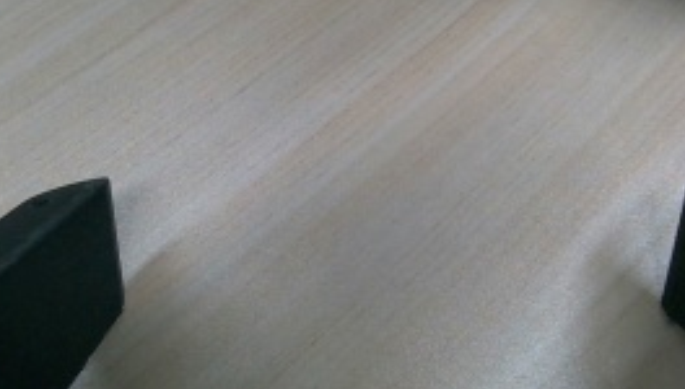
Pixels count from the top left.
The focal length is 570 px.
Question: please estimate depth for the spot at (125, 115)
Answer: 11.4 cm

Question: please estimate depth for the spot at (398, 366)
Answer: 9.5 cm

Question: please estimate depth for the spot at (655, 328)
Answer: 9.7 cm

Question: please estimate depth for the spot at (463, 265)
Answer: 10.2 cm

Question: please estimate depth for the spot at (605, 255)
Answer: 10.2 cm

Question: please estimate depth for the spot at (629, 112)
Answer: 11.4 cm

